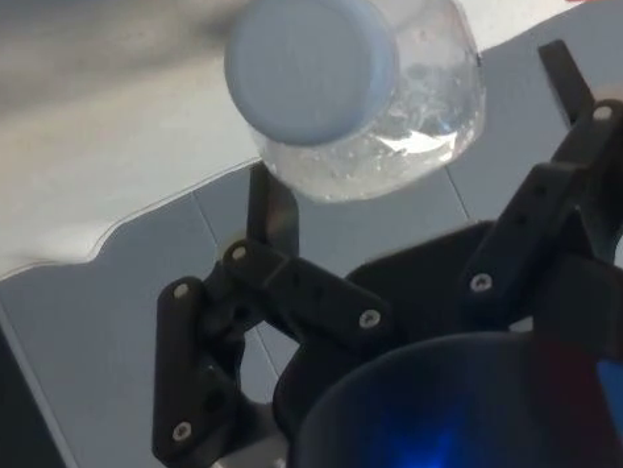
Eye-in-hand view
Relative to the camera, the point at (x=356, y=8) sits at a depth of 6 in.
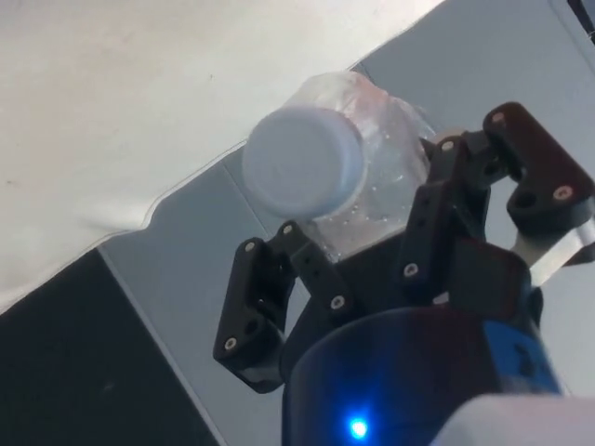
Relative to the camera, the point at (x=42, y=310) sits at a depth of 46 in.
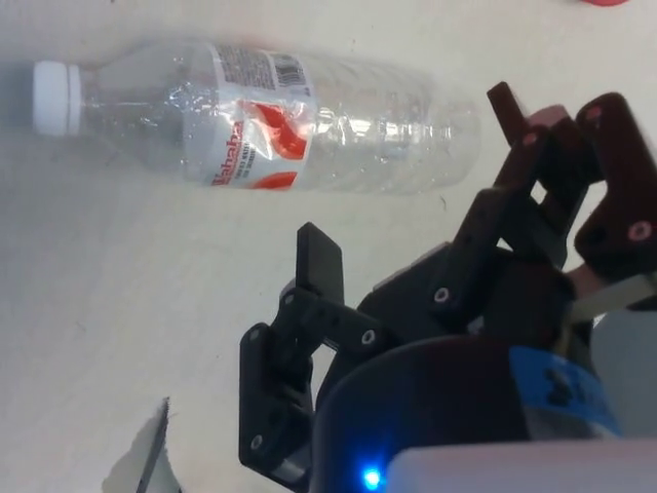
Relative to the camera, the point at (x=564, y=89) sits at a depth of 17 in.
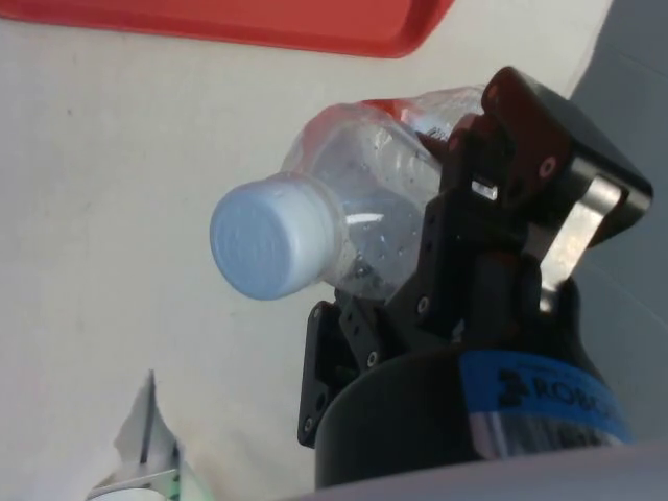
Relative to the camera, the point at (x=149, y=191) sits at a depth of 21 in.
